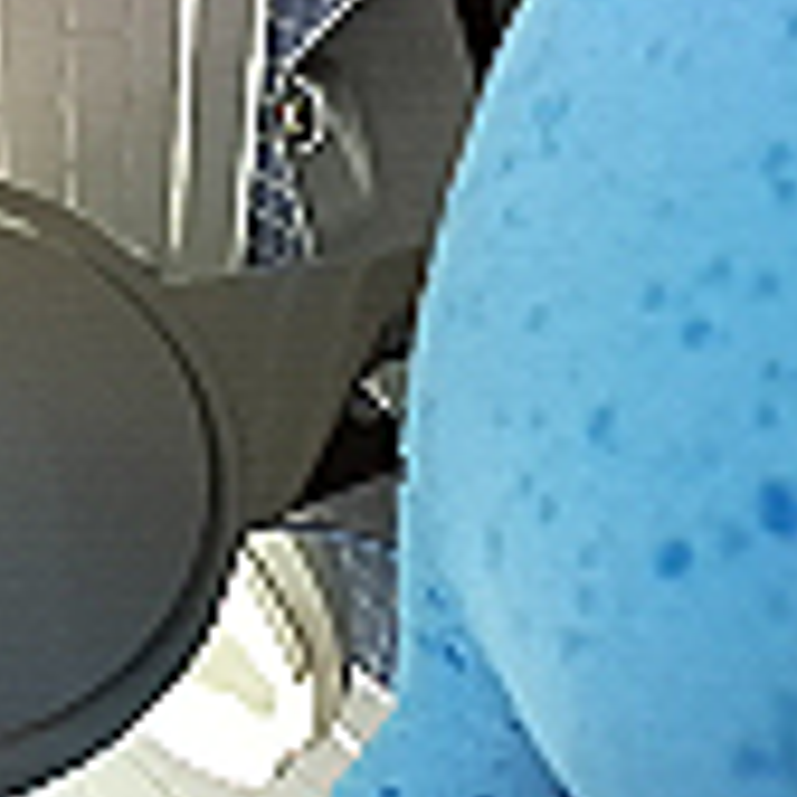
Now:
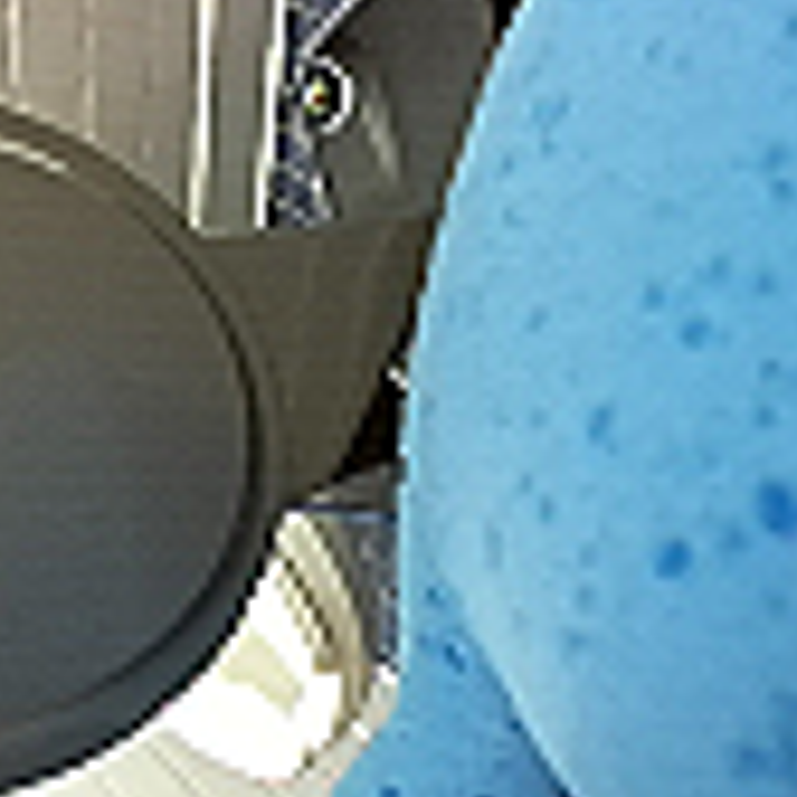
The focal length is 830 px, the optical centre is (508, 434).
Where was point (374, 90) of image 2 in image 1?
[353, 114]
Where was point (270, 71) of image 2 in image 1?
[251, 80]
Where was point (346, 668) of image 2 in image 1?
[324, 678]
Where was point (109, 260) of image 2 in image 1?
[80, 322]
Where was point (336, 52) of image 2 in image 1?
[314, 71]
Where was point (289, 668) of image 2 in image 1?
[267, 678]
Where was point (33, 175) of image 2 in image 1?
[7, 244]
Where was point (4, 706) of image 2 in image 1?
out of view
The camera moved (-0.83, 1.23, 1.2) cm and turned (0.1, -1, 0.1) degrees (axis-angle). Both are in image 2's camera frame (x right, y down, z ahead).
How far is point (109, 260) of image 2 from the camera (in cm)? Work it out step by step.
In image 1: (80, 322)
Lens distortion: small
With the camera's turn undone = (80, 322) rotated by (-0.1, 1, -0.1) degrees = (98, 325)
Shift in y = 325 - 260 = 65 px
Pixels from centre = 325 - 434 = -109 px
Depth = (focal length * move down - pixels from centre * move ahead) / shift = (830 * 1.23 - (-109) * 1.2) / 65 = (1020.9 - (-130.8)) / 65 = 1151.7 / 65 = 17.7 cm
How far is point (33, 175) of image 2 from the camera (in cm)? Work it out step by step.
In image 1: (7, 244)
Lens distortion: small
With the camera's turn undone = (7, 244) rotated by (-0.1, 1, -0.1) degrees = (26, 248)
Shift in y = 248 - 175 = 73 px
Pixels from centre = 248 - 434 = -186 px
Depth = (focal length * move down - pixels from centre * move ahead) / shift = (830 * 1.23 - (-186) * 1.2) / 73 = (1020.9 - (-223.2)) / 73 = 1244.1 / 73 = 17.0 cm
